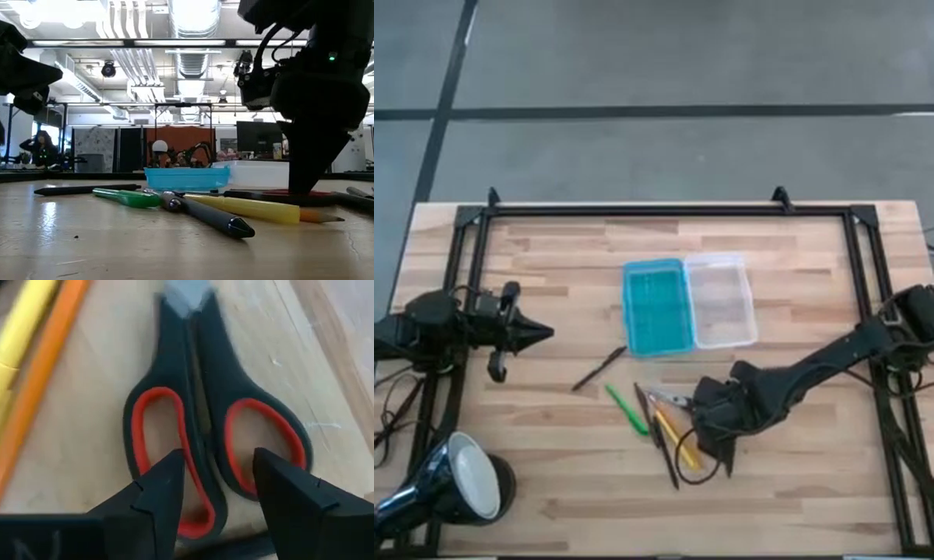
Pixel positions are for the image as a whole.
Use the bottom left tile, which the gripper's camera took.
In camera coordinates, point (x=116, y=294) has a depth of eleven centimetres.
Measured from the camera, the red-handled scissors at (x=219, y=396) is eleven centimetres away.
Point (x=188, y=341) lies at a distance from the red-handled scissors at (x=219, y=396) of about three centimetres.
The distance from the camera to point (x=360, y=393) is eleven centimetres.
